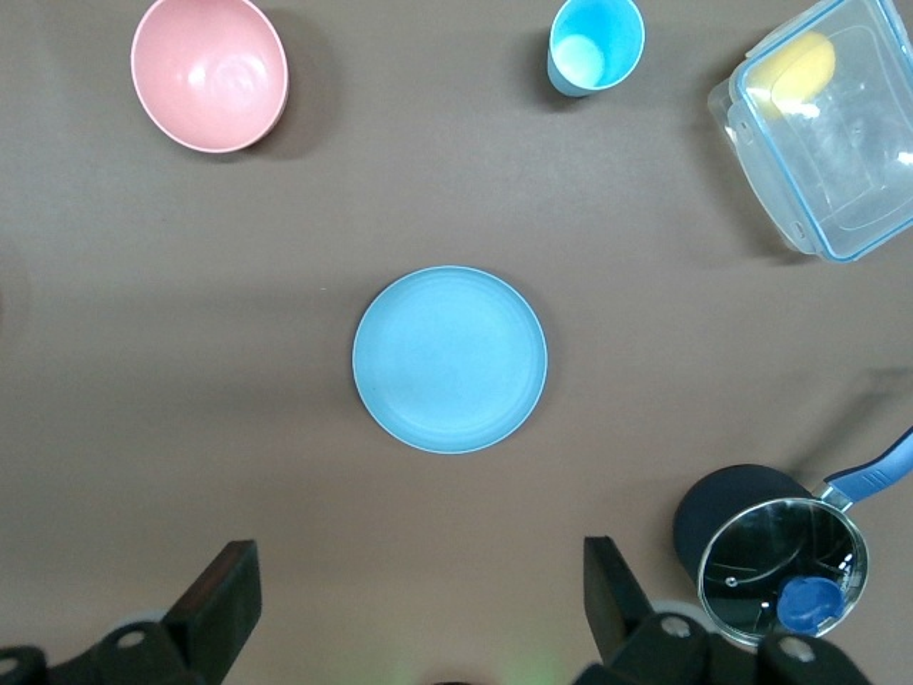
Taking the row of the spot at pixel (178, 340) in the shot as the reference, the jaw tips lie below it.
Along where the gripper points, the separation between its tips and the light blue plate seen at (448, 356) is 0.424 m.
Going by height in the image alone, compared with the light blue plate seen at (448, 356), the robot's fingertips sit lower.
